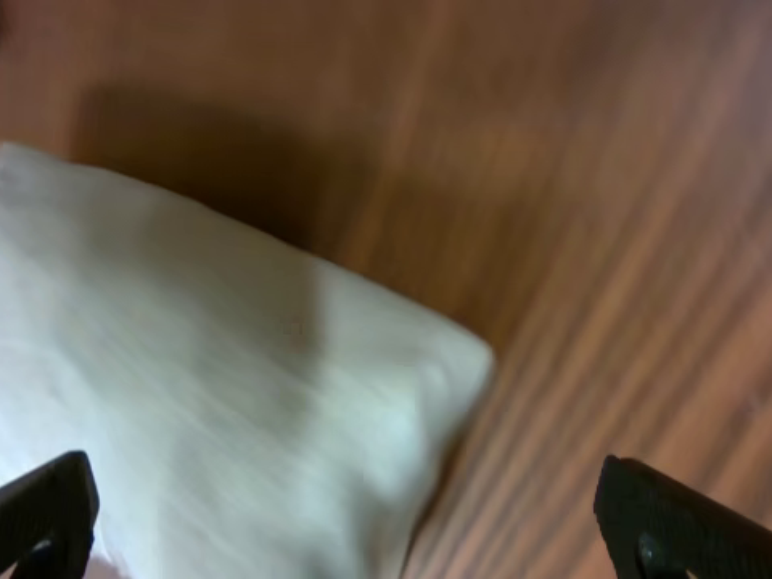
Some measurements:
Looking at the image, does the smooth white garment at 140,336 sit to the right of the end effector? Write 1 for yes and 0 for no.
0
Along the approach direction, how far must the gripper still advance to reach the smooth white garment at 140,336?
Roughly 5.0 cm
